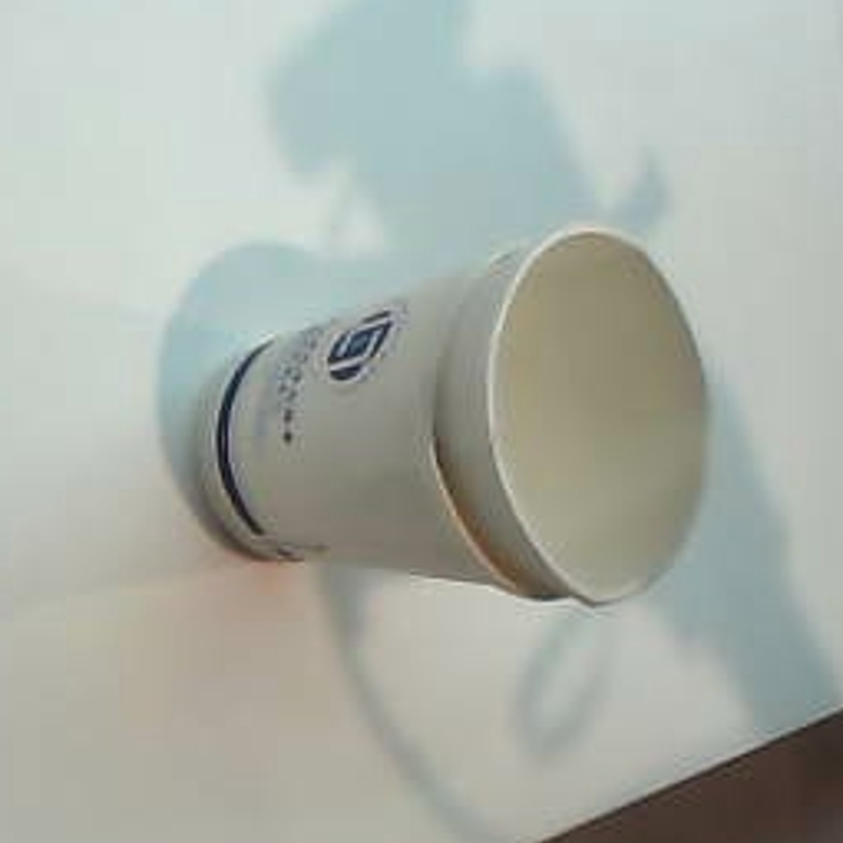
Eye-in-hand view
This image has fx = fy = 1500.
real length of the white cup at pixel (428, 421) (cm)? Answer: 10.9 cm
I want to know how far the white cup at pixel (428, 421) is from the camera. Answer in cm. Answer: 29.2 cm
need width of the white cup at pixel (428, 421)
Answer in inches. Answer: 2.6 in
